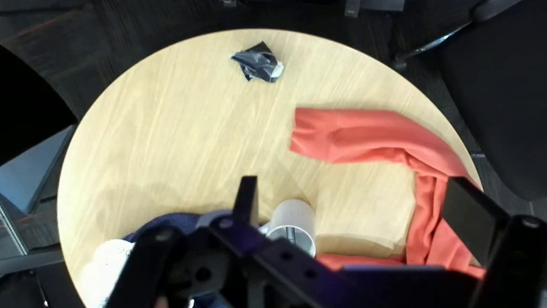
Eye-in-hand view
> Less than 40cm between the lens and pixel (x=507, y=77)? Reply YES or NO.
NO
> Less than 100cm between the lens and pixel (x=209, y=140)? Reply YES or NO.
YES
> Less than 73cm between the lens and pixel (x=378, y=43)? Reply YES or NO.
NO
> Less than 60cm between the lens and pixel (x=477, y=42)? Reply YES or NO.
NO
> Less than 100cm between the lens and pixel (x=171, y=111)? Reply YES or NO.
YES
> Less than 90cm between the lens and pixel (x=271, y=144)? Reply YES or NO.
YES
